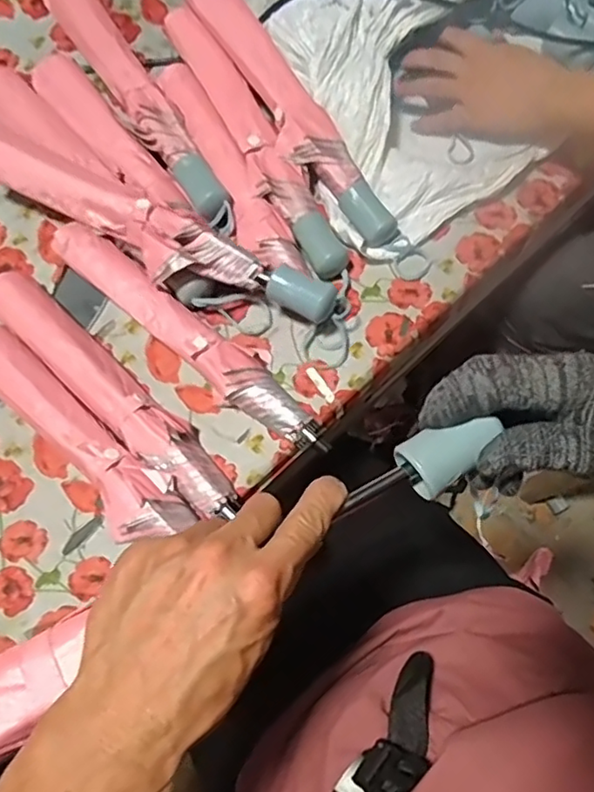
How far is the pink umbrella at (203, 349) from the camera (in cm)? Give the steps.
Edge pixels: (64, 227), (312, 443)
Actual span ≈ 31.0 cm
Span in pixels = √((312 − 64)² + (443 − 227)²) = 329 px
Focal length ≈ 600 px
Depth = focal length × actual span ÷ span in pixels = 600 × 31.0 ÷ 329 = 56.5 cm
